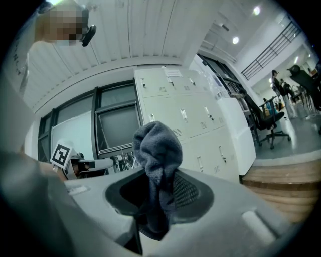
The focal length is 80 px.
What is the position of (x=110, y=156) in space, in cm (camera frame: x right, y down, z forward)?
(-85.3, 47.6, 110.9)

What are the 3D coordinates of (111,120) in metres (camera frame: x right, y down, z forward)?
(-0.984, -0.171, 1.341)

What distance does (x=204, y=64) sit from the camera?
1.996m

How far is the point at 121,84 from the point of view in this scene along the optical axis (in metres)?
1.586

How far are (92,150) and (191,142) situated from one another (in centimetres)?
152.9

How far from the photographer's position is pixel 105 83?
1398 millimetres

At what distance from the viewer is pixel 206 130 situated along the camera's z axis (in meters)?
0.667

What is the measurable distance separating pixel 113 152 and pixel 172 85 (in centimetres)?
131.7

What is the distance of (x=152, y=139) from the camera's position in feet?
0.254

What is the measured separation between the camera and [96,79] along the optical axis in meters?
1.225

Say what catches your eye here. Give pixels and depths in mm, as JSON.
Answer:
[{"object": "lockers", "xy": [193, 120], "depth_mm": 672}, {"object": "cloth", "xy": [156, 150], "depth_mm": 76}]

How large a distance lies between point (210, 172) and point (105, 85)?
2.466m

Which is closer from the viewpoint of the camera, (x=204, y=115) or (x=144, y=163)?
(x=144, y=163)

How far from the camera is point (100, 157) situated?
1061mm

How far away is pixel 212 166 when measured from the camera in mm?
579

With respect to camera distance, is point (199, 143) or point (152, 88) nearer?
point (199, 143)

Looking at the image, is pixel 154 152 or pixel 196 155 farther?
pixel 196 155

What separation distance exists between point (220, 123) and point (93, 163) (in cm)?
103.2
